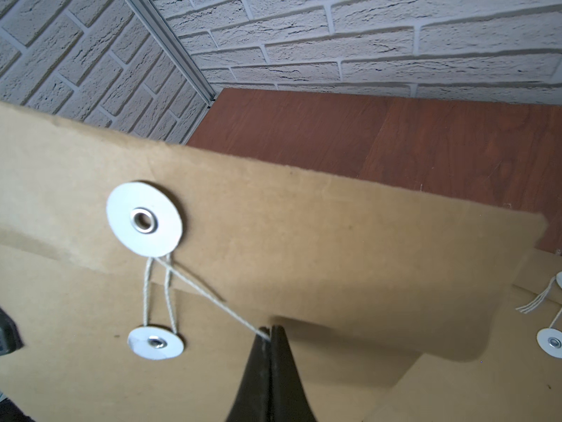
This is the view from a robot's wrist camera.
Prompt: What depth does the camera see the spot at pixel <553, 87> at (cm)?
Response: Around 31.3 centimeters.

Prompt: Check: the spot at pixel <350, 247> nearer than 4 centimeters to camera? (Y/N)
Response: N

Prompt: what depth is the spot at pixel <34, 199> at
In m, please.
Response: Roughly 0.075 meters.

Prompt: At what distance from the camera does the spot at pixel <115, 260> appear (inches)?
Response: Around 3.2 inches.

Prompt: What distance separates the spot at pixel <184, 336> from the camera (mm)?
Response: Roughly 102 millimeters.

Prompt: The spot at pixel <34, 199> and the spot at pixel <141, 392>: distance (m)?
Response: I'd say 0.118 meters.

